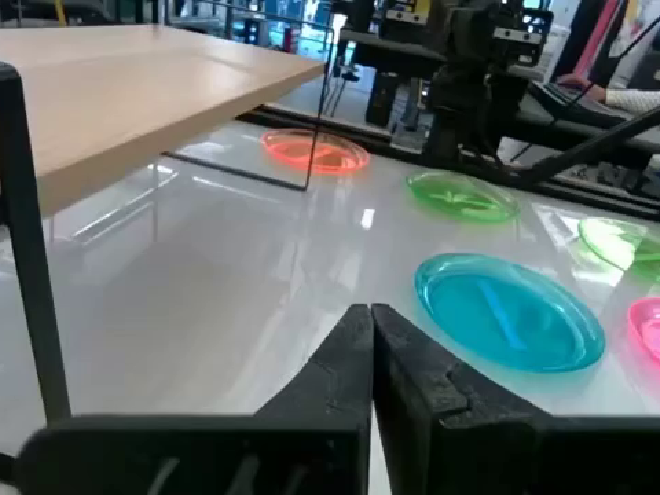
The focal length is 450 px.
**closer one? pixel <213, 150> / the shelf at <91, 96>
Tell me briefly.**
Of pixel <213, 150> and the shelf at <91, 96>, the camera is closer to the shelf at <91, 96>.

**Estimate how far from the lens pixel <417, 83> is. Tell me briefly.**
The camera sees pixel <417, 83> at a depth of 1018 mm.

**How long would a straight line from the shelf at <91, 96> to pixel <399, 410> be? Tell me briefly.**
As the crow flies, the shelf at <91, 96> to pixel <399, 410> is 241 mm.

